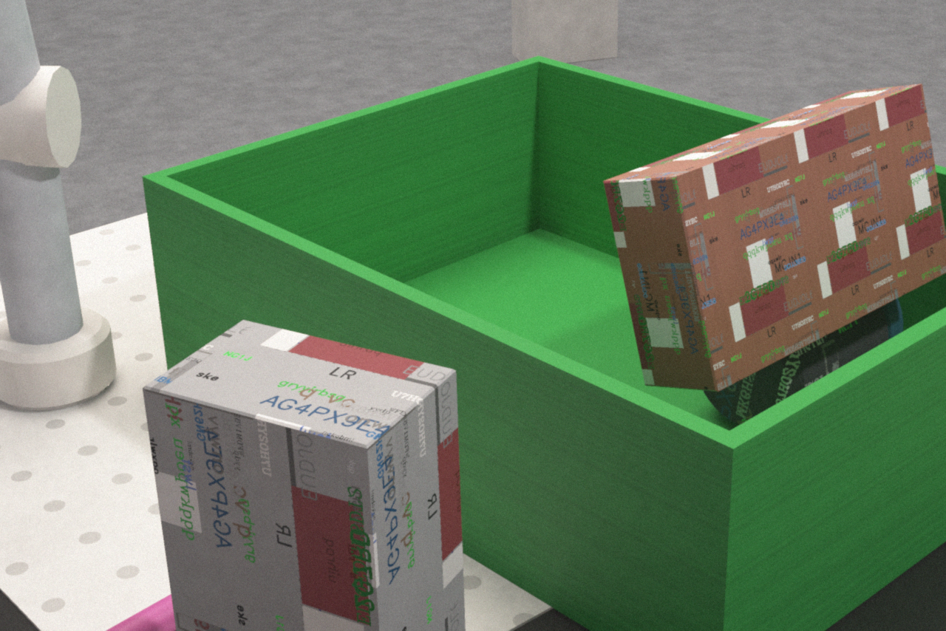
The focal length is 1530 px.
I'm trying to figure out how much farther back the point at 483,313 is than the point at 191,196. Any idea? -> 13.3 cm
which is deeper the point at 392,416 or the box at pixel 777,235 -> the box at pixel 777,235
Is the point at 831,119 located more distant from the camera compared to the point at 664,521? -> yes
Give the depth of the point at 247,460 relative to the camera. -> 51.9 cm
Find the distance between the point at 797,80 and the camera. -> 413.4 cm
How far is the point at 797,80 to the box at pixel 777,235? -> 357.3 cm
